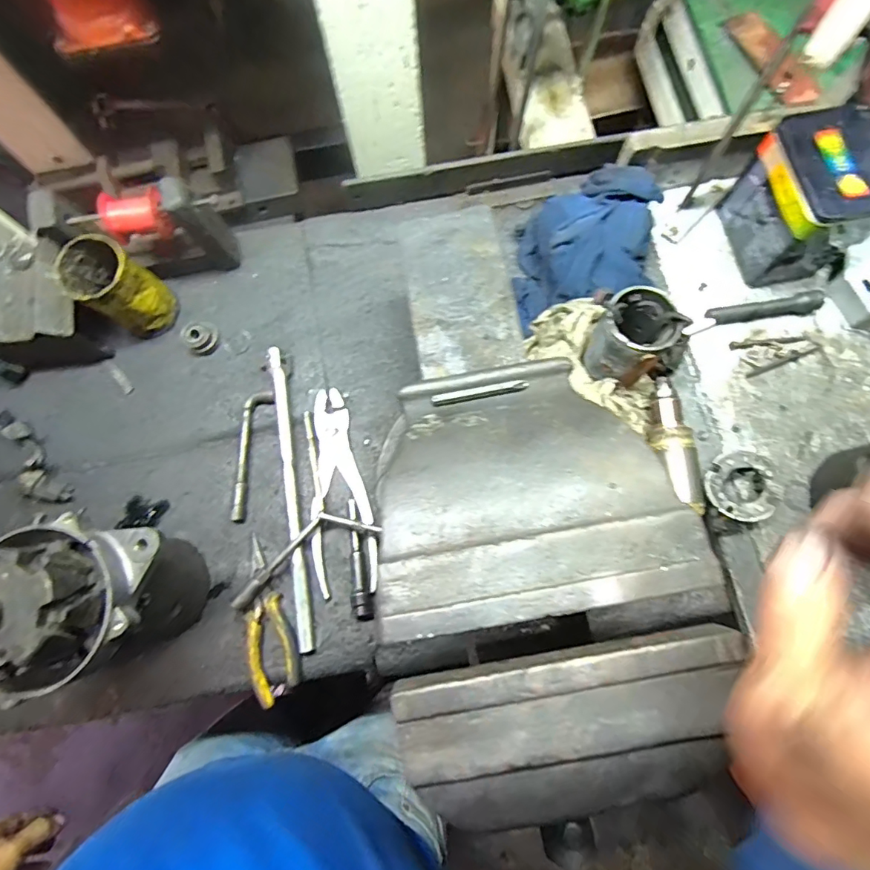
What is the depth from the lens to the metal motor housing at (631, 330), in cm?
51.7
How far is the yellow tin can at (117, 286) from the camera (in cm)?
57.3
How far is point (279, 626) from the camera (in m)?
0.515
